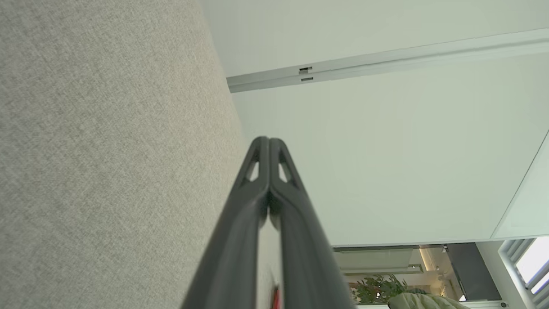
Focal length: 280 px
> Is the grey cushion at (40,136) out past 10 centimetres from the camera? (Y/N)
Y.
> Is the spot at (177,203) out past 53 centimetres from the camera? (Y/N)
N.
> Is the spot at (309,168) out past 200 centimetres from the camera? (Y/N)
N.
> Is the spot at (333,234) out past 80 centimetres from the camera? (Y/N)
Y.
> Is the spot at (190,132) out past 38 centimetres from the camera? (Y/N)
N.
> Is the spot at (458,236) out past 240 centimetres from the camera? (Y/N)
N.
